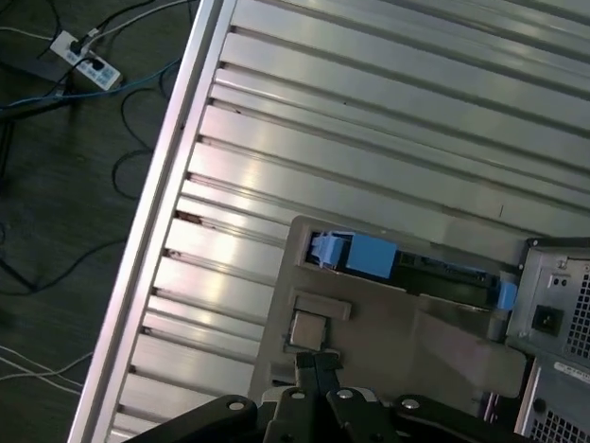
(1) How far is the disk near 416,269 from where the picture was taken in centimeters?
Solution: The disk near 416,269 has a depth from the camera of 22.5 cm.
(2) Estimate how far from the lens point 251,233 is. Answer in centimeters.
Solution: From the viewpoint of this photo, point 251,233 is 38.0 cm away.
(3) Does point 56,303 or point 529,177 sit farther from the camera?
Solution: Between point 56,303 and point 529,177, the one lying at greater depth is point 56,303.
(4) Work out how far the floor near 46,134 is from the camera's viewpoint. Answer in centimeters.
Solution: Relative to the camera, the floor near 46,134 sits at a depth of 120.6 cm.
